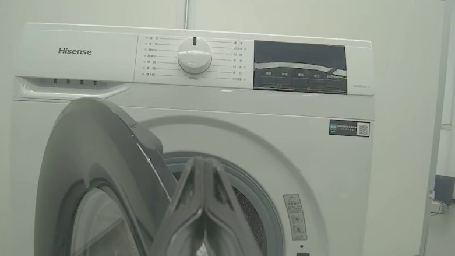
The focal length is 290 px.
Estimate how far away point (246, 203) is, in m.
0.464
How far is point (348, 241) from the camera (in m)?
0.443
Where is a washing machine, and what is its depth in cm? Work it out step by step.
Pixel: (253, 100)
Edges: (11, 177), (368, 183)
Size in the image = sqrt((368 - 11)**2 + (183 - 177)**2) = 357 px
Real size ~ 56.4 cm
Distance from the camera = focal length * real size / size in the image = 290 * 56.4 / 357 = 45.8 cm
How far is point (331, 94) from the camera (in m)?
0.440
